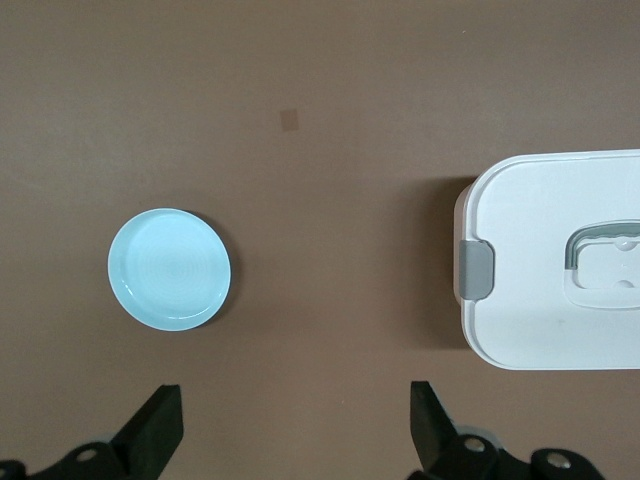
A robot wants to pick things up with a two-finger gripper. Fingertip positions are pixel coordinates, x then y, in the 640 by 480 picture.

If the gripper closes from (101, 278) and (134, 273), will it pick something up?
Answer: Yes

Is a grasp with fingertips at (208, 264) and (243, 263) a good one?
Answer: Yes

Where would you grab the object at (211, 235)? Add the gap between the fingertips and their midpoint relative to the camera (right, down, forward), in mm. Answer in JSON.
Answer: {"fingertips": [[213, 278], [237, 282]], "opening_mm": 36, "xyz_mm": [-147, 54, 583]}

